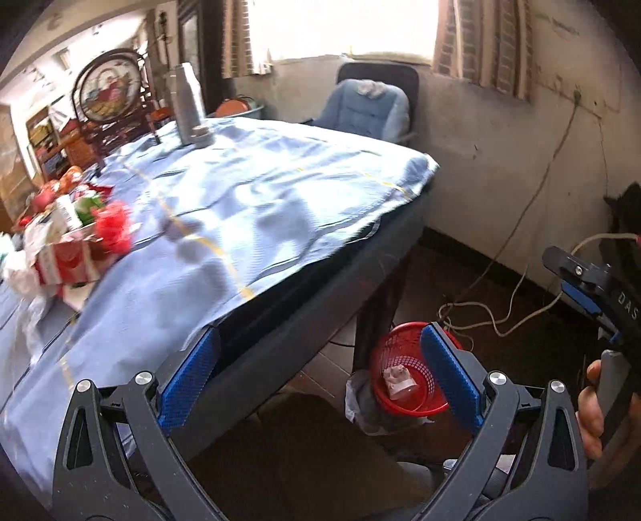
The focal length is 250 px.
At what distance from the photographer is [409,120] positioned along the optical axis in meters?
0.798

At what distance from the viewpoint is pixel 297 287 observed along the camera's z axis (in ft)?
0.517

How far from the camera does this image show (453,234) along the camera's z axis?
108.3 centimetres

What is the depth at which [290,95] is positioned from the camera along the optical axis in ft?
4.062

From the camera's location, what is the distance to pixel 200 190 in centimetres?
26.3

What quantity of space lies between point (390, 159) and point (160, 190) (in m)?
0.299

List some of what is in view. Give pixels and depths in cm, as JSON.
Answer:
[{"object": "pale blue cloth", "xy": [281, 172], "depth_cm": 27.4}, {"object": "counter", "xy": [248, 209], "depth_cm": 21.7}]

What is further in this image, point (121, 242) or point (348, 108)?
point (348, 108)

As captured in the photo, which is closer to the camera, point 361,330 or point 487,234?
point 361,330

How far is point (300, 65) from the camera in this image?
1.058m

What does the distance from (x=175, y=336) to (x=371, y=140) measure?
1.090ft

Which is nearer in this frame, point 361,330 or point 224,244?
point 224,244

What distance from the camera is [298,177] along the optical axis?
0.837 feet

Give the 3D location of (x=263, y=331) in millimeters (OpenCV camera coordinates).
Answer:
(-36, 46, 146)

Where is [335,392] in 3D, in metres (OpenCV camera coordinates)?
(0.049, 0.471, 0.764)

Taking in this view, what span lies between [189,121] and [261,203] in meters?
0.385

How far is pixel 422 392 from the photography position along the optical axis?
46.8 centimetres

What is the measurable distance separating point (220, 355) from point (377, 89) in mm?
1026
